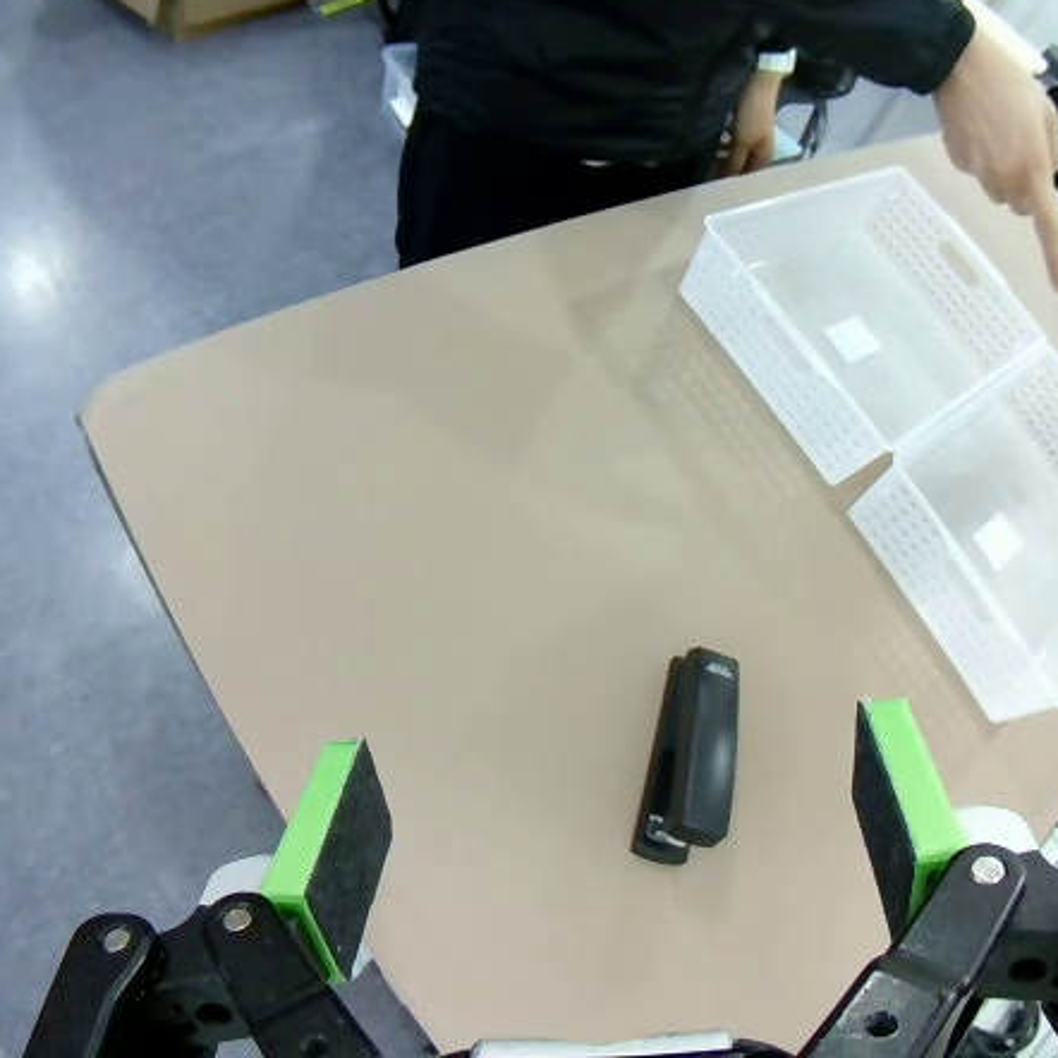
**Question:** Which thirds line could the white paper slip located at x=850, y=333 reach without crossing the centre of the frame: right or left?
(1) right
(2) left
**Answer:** 1

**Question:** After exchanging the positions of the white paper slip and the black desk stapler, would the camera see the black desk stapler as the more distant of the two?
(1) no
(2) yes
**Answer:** 2

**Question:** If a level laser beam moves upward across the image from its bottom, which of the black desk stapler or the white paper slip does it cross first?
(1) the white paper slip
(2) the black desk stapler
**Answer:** 2

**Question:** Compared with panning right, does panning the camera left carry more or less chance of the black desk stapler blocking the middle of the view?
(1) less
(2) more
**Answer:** 1

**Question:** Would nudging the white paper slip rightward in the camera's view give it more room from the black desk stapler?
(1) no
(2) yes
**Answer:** 2

